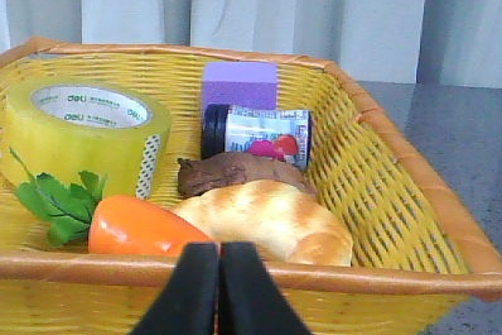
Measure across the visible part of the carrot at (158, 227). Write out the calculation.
Real size: about 5.3 cm
Edge pixels: (92, 223), (200, 230)
Size in pixels = sqrt((200 - 92)^2 + (230 - 223)^2) = 108 px
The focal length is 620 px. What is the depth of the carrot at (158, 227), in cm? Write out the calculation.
Distance from the camera = focal length * real size / size in pixels = 620 * 5.3 / 108 = 30.4 cm
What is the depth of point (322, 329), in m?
0.231
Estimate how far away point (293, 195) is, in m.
0.333
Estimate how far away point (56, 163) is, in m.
0.367
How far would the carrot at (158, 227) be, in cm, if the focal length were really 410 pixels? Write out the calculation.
Distance from the camera = focal length * real size / size in pixels = 410 * 5.3 / 108 = 20.1 cm
